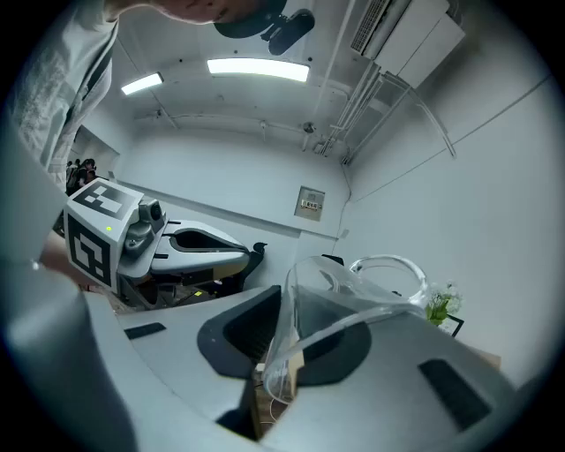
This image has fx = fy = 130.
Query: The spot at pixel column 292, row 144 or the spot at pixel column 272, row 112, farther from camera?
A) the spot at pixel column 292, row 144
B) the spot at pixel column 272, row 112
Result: A
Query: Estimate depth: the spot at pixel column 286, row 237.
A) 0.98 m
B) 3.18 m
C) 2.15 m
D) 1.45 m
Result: C
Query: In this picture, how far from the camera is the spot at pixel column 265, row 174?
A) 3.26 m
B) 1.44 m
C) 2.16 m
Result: C
